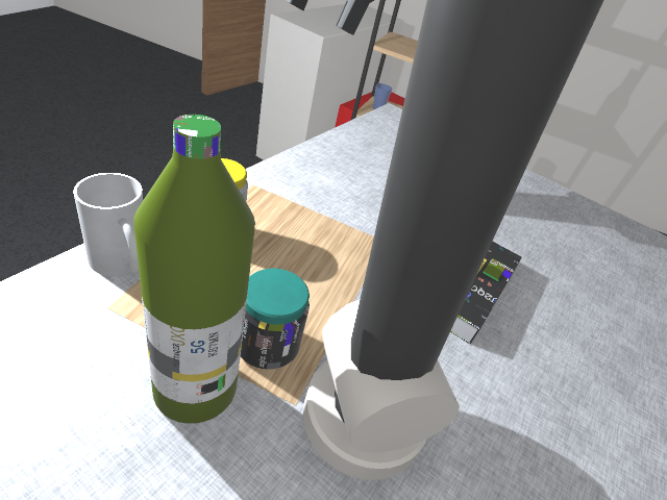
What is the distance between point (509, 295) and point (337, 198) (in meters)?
0.33

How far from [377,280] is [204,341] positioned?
0.511ft

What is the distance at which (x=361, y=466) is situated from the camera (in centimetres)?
43.4

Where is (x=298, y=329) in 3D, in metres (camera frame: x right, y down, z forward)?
(-0.038, 0.087, 0.494)

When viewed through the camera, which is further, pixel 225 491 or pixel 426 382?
pixel 225 491

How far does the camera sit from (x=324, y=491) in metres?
0.44

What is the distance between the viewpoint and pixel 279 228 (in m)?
0.72

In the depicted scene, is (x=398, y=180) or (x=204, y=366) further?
(x=204, y=366)

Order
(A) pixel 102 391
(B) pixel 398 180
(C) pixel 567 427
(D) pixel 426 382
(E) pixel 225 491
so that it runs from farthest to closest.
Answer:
1. (C) pixel 567 427
2. (A) pixel 102 391
3. (E) pixel 225 491
4. (D) pixel 426 382
5. (B) pixel 398 180

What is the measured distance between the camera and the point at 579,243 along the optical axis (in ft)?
2.86

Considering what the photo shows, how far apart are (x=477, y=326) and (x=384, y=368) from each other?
10.72 inches

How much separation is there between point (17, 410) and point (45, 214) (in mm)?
1794

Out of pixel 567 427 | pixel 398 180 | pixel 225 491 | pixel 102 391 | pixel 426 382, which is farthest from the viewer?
pixel 567 427

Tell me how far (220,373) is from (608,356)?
0.56m

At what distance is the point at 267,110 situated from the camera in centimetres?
241.6

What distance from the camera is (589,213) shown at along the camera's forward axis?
0.97 metres

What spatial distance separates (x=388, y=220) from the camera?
0.979 ft

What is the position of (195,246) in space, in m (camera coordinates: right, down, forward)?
(-0.095, -0.002, 0.310)

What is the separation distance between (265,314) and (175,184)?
200mm

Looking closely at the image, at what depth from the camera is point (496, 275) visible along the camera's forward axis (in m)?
0.69

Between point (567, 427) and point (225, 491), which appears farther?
point (567, 427)

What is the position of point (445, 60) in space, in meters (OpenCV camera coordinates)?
(0.054, -0.091, 0.217)

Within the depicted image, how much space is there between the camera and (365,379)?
1.296ft
